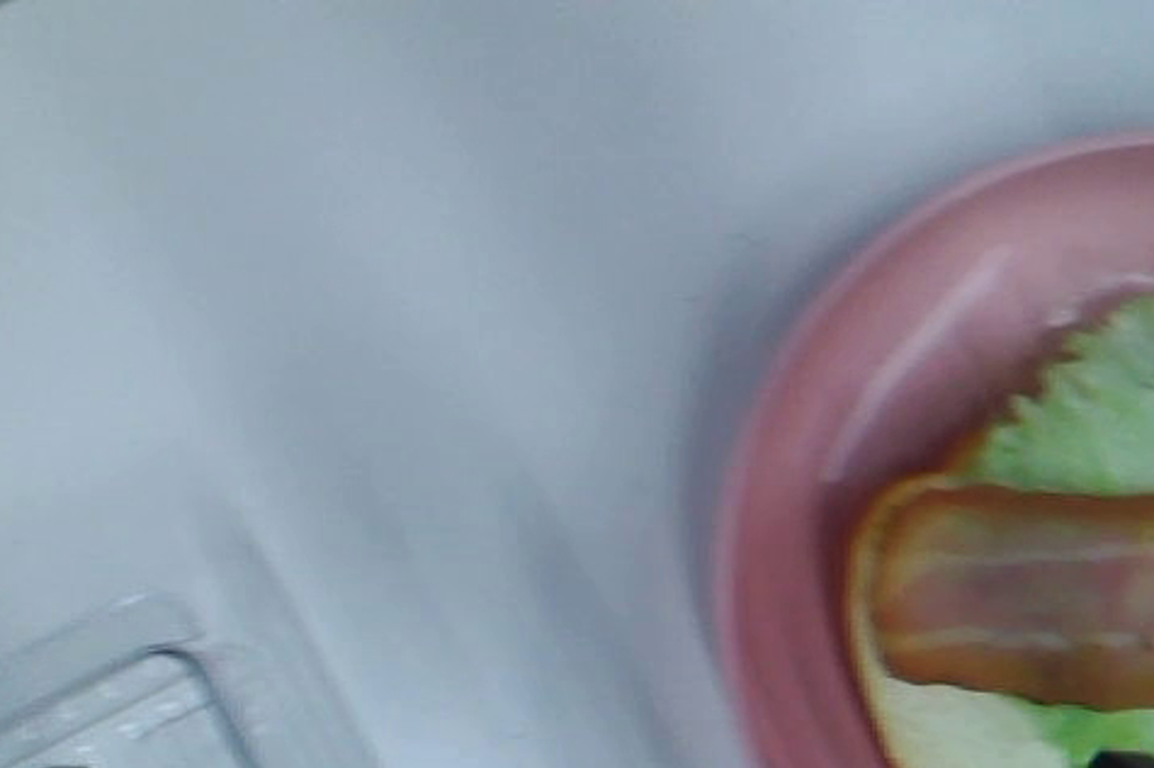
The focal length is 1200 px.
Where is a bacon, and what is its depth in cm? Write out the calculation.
Location: (1138, 601)
Edges: (1118, 709), (1124, 497)
Size in the image = √((1124 − 1118)² + (709 − 497)²) = 212 px
Physical size ≈ 4.5 cm
Depth = focal length × physical size ÷ size in the image = 1200 × 4.5 ÷ 212 = 25.5 cm
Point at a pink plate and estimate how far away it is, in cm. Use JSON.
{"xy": [938, 322], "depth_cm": 28.0}
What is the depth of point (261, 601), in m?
0.287
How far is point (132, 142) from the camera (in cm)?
28.8
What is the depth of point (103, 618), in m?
0.287
